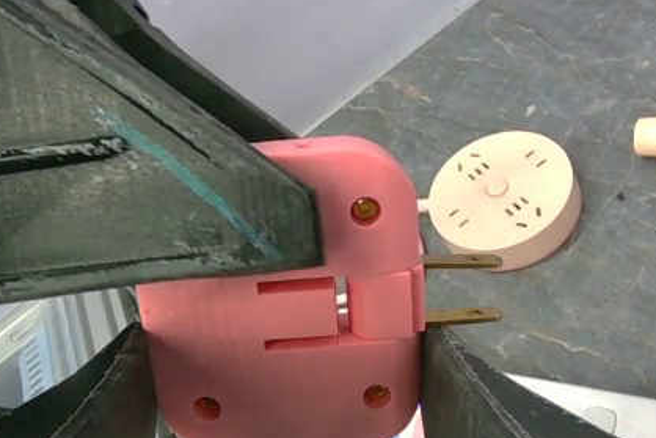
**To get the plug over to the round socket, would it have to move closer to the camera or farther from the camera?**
Farther

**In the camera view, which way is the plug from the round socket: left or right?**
Left

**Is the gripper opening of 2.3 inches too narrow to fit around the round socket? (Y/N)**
Y

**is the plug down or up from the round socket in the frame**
Down

